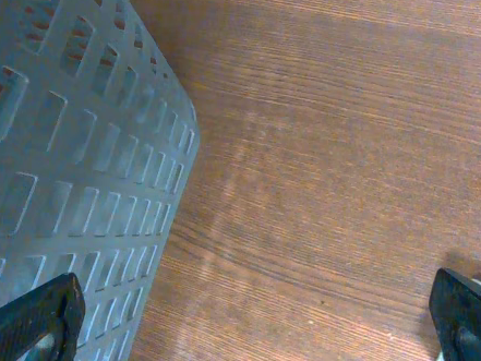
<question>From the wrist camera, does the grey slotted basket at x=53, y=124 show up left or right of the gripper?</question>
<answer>left</answer>
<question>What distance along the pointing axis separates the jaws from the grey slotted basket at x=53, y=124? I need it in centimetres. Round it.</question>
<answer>about 8 centimetres</answer>
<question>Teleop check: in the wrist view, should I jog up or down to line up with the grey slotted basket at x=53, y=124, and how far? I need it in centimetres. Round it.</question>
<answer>2 centimetres up</answer>
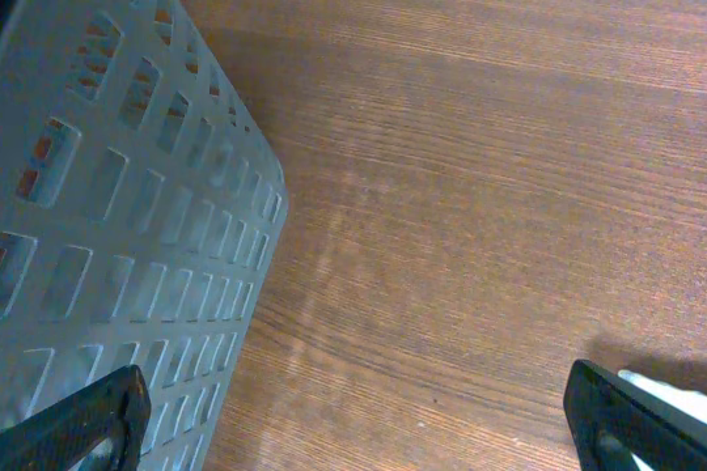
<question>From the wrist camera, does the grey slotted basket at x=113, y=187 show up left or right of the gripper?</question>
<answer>left</answer>
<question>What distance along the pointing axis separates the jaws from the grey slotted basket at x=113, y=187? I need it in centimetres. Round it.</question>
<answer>about 8 centimetres</answer>
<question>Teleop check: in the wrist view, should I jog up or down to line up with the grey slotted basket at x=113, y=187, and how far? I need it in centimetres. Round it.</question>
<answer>2 centimetres up</answer>
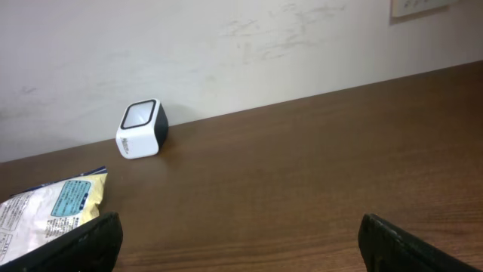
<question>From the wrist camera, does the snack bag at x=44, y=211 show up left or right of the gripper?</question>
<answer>left</answer>
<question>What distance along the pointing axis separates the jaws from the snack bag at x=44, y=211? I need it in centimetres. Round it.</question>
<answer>about 18 centimetres</answer>
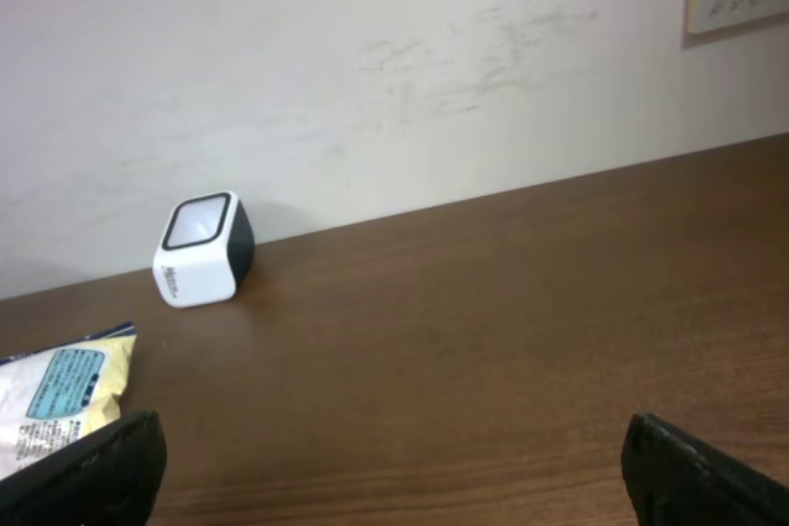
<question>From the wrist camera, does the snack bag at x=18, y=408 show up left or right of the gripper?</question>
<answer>left</answer>
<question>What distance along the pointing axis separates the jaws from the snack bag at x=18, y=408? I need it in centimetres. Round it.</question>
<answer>about 18 centimetres</answer>
